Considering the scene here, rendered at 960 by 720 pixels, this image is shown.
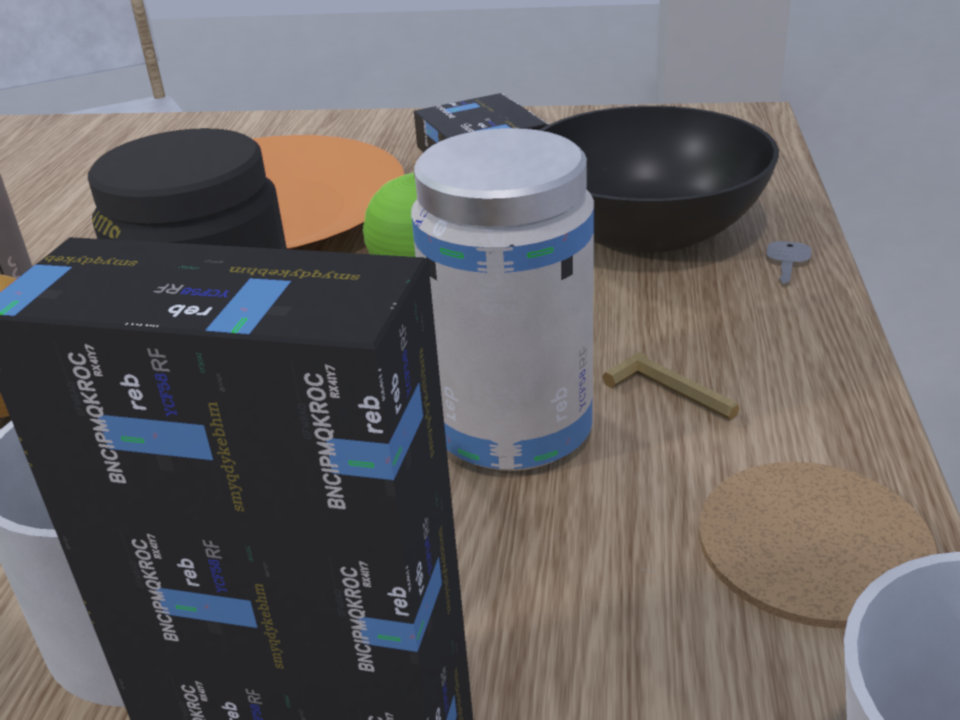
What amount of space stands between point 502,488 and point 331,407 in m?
0.226

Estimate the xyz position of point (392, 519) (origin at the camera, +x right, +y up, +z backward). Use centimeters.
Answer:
(-1.9, -3.4, -21.4)

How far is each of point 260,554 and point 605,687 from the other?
5.95 inches

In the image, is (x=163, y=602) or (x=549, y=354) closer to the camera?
(x=163, y=602)

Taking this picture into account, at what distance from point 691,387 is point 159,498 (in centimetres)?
28.7

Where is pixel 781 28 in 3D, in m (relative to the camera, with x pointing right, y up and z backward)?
(0.909, 0.999, -2.992)

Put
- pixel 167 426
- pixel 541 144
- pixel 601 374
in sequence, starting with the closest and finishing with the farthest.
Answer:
1. pixel 167 426
2. pixel 541 144
3. pixel 601 374

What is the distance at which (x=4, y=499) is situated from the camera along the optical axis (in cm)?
33.7

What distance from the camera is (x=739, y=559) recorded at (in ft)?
1.215

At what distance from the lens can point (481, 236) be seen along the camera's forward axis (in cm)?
36.3

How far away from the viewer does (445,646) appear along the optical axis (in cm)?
26.4

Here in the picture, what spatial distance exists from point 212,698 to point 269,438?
99 mm

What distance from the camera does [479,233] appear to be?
1.194ft

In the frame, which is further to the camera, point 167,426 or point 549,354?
point 549,354

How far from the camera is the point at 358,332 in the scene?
0.635ft

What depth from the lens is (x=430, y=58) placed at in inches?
162.30

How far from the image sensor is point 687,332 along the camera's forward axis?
0.511 metres

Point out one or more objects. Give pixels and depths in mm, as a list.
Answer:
- jar [509,292]: 372 mm
- key [788,257]: 565 mm
